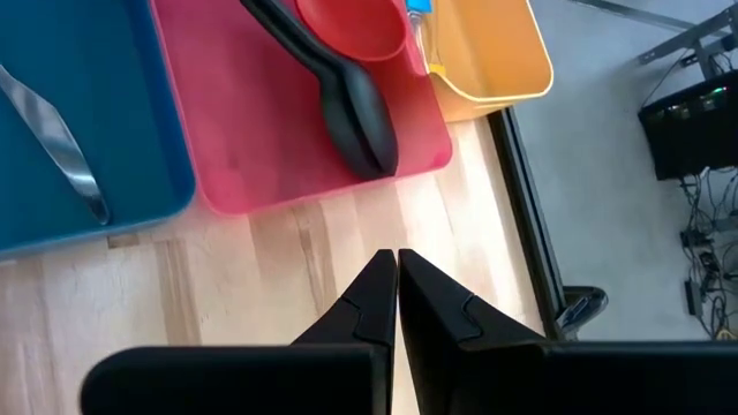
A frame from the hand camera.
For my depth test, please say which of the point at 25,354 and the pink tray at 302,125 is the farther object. The pink tray at 302,125.
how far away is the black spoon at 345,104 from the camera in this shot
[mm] 275 mm.
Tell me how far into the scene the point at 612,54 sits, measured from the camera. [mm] 2374 mm.
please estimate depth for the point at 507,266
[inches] 15 in.
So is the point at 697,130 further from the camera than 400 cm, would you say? No.
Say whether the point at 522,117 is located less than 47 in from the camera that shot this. No.
